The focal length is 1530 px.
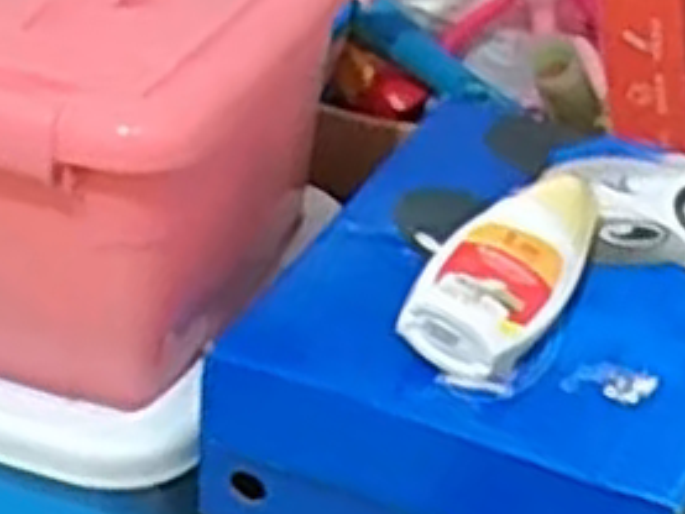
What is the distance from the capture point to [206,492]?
0.71m

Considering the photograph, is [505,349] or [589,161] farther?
[589,161]

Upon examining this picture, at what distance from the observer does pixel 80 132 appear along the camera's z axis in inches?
24.96

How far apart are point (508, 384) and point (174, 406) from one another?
160 millimetres

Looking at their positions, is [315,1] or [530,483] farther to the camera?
[315,1]

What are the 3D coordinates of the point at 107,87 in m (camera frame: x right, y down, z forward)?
(-0.099, -0.072, 0.642)

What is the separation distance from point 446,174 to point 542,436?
0.20 metres

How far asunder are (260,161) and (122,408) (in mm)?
139

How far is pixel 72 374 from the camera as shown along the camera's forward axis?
0.72 m

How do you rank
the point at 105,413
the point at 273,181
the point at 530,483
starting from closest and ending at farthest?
the point at 530,483 → the point at 105,413 → the point at 273,181

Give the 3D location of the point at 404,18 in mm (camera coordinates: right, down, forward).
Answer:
(40, -157, 1024)

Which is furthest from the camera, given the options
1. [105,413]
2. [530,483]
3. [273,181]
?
[273,181]

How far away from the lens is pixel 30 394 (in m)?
0.73

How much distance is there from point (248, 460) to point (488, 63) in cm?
46.6

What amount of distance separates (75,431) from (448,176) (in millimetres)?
240

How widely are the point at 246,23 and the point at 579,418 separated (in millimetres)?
227

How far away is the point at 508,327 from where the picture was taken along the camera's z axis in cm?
65.6

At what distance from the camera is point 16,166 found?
63.6 cm

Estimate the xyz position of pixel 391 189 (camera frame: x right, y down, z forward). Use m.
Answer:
(0.025, -0.035, 0.794)

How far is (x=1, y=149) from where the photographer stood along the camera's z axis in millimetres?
630

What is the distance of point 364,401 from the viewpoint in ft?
2.20

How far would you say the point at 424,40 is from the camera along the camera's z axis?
103.0 cm
